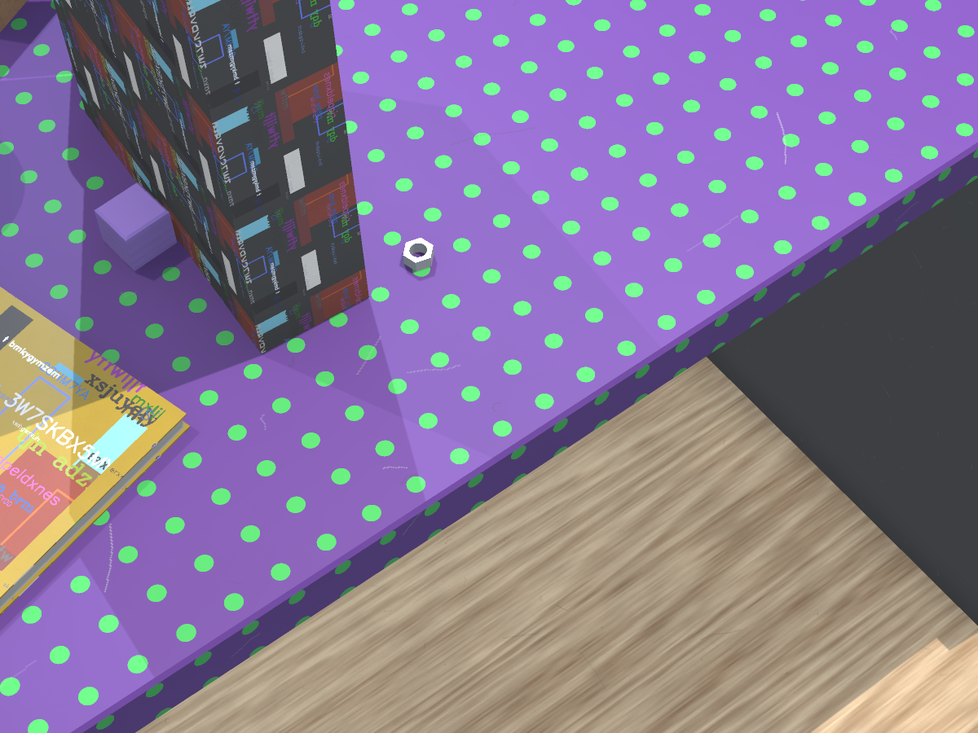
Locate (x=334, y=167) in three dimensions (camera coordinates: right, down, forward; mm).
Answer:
(-64, -83, 839)

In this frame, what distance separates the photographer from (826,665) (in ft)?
5.054

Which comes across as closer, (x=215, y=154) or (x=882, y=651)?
(x=215, y=154)

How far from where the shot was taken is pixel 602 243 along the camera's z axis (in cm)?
93.5

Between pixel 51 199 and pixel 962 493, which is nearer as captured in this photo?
pixel 51 199

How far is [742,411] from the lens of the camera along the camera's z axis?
5.496 ft

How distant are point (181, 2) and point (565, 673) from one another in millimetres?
910

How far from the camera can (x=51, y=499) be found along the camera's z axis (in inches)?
33.53

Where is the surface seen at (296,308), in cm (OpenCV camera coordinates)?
(-8.6, -2.6, 89.4)

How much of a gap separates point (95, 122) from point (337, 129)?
0.674 feet

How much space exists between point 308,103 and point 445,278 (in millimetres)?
151

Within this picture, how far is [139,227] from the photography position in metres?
0.917

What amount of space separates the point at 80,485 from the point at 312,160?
17.2 cm

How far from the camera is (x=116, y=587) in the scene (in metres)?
0.839

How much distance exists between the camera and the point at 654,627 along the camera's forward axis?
1564 mm

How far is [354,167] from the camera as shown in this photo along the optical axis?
38.04 inches

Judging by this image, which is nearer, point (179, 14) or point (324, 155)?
point (179, 14)

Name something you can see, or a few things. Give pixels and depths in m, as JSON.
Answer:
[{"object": "block", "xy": [135, 226], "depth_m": 0.917}]
